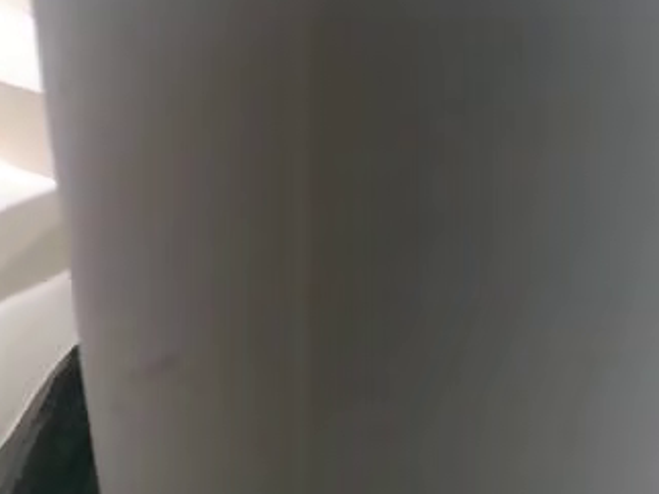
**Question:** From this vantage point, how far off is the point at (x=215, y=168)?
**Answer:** 0.049 m, roughly.

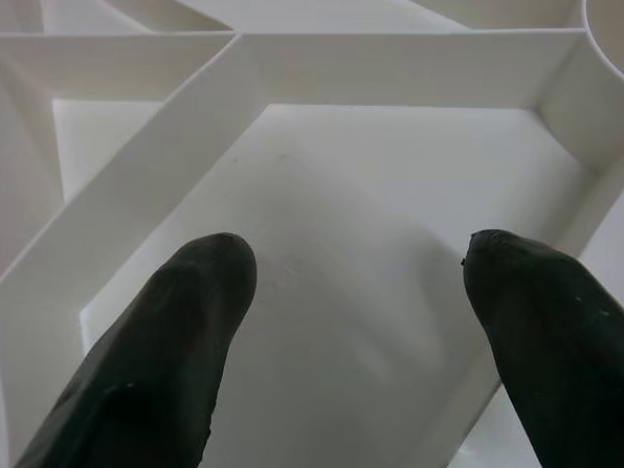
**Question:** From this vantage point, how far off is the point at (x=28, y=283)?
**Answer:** 0.127 m, roughly.

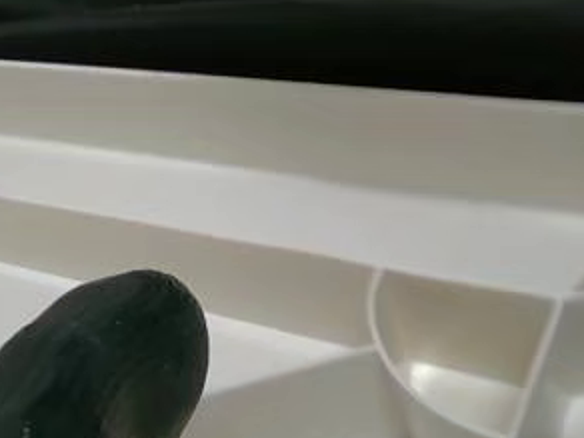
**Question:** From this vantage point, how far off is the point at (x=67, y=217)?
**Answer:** 0.239 m, roughly.

